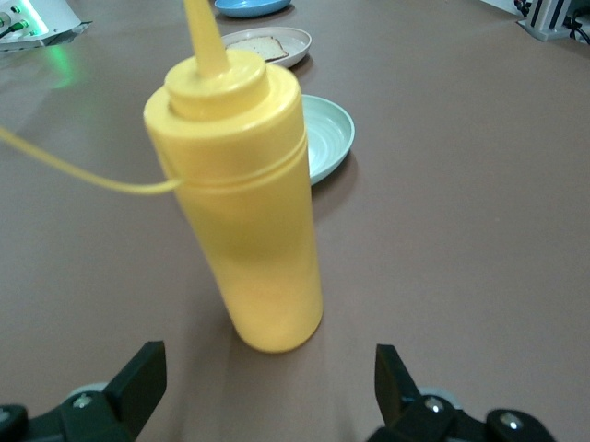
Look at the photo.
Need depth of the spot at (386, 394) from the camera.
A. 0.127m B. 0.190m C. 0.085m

A

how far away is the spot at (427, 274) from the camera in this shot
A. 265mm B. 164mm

A

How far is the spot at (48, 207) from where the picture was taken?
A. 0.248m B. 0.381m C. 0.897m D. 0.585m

B

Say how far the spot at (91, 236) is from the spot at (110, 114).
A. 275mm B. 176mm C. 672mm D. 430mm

A

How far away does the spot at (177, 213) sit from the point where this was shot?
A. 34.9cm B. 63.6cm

A

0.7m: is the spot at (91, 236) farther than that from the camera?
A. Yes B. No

B

